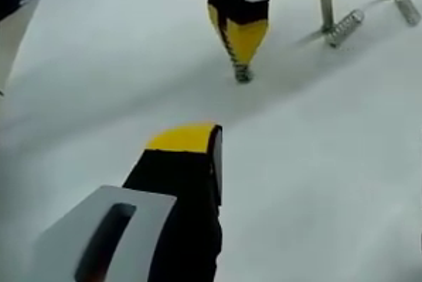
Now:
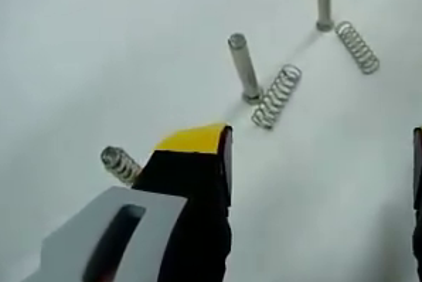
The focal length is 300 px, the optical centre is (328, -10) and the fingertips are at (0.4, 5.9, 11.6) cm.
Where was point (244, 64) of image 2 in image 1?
[326, 1]
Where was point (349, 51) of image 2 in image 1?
[400, 10]
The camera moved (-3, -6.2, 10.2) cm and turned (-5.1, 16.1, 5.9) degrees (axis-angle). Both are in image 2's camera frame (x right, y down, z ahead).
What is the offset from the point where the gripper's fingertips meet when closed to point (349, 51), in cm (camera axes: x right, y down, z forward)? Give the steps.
Match in image 1: (400, 10)
Lens distortion: small
Without the rotation = (400, 10) rotated by (5.1, -16.1, -5.9) degrees = (315, -20)
Shift in y = -20 - 51 = -71 px
Pixels from centre = -20 - (-10) = -10 px
Depth = (focal length × move down - pixels from centre × move ahead) / shift = (300 × (-6.2) - (-10) × 10.2) / (-71) = (-1860 - (-102)) / (-71) = -1758 / (-71) = 24.8 cm
Right of the camera = (x - centre x) × depth / focal length = (349 - 328) × 24.8 / 300 = 1.7 cm
Down from the camera = (y - centre y) × depth / focal length = (51 - (-10)) × 24.8 / 300 = 5.0 cm
Offset = (right, down, depth) - fingertips = (1.7, 5.0, 24.8) - (0.4, 5.9, 11.6) = (1.3, -0.9, 13.2) cm
Between the fingers? no
